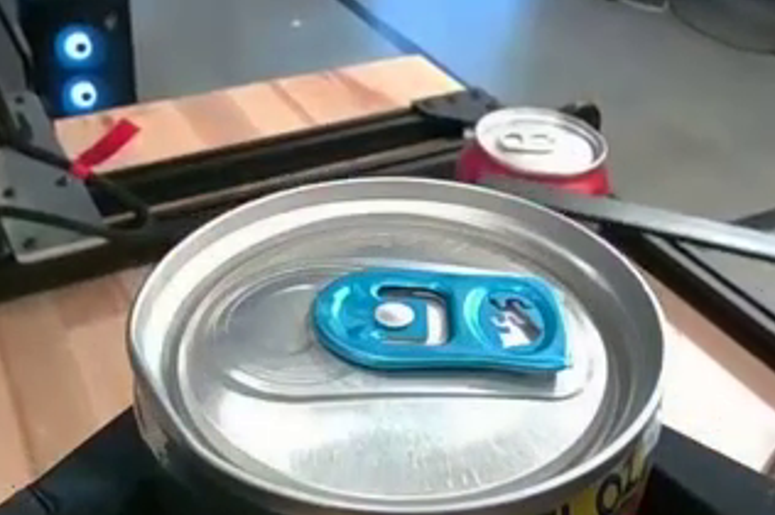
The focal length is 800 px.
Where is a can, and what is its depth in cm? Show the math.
Location: (396, 339)
Endpoints: (160, 461), (646, 461)
Apparent size = 646 - 160 = 486 px
Physical size: about 4.5 cm
Depth = focal length * physical size / apparent size = 800 * 4.5 / 486 = 7.4 cm
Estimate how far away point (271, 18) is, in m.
2.870
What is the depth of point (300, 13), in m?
2.917
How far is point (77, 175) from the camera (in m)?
0.445
